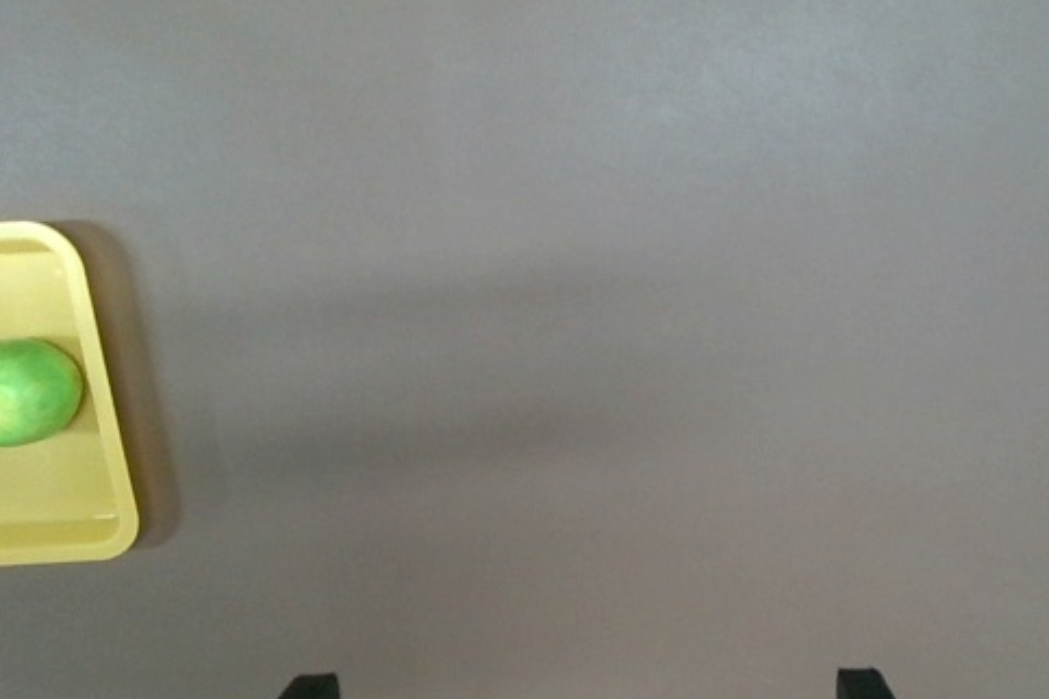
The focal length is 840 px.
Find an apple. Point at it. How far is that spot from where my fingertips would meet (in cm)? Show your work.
Where the fingertips would meet: at (590, 687), depth ≈ 16.4 cm
Apple: at (14, 391), depth ≈ 58.4 cm
Forward = object depth - fingertip depth = 58.4 - 16.4 = 42.0 cm
Right of the fingertips ≈ -43.2 cm
Down from the fingertips ≈ -5.2 cm
Distance = √(forward² + right² + down²) = √(42.0² + (-43.2)² + (-5.2)²) = 60.5 cm
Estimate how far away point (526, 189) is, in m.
0.616
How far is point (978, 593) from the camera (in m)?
0.707
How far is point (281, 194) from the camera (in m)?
0.614
